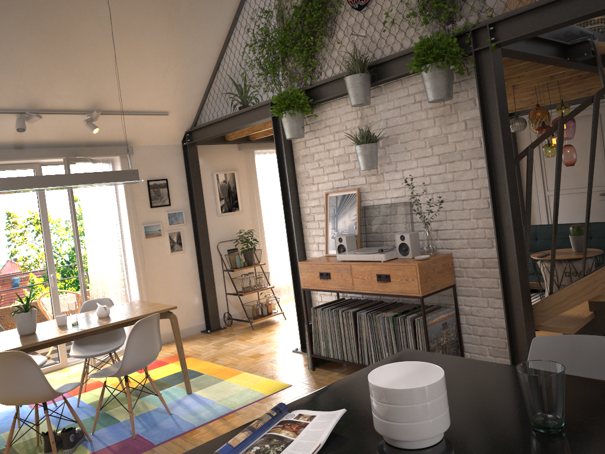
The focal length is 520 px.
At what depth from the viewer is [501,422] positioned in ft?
4.13

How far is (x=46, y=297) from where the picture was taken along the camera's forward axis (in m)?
5.67

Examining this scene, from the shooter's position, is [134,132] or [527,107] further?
[527,107]

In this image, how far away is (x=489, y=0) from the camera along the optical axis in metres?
7.86

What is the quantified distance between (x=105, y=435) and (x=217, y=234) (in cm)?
340

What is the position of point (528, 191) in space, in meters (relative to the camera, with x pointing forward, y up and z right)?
(3.64, 0.09, 1.57)

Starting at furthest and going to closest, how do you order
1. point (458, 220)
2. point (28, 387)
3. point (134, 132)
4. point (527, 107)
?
point (527, 107)
point (134, 132)
point (458, 220)
point (28, 387)

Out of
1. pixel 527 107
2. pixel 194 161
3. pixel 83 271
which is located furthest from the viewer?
pixel 527 107

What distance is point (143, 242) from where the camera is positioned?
6170 millimetres

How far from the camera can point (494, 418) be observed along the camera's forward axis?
1.28 meters

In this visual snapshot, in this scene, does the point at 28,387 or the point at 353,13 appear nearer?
the point at 28,387

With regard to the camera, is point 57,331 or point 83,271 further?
point 83,271

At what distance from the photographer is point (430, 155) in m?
3.99

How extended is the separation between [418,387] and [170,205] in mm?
5593

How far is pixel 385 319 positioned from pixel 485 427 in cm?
269

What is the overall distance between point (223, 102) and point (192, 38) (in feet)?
3.54

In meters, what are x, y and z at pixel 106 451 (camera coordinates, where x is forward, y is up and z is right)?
(3.45, -1.63, -1.29)

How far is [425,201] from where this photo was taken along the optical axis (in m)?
4.06

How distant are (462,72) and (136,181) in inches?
108

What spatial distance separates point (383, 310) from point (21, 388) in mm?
2529

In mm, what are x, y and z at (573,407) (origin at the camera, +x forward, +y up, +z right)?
(1293, -499, 669)

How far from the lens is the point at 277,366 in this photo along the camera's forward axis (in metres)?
4.82

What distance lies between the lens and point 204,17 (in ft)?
17.7
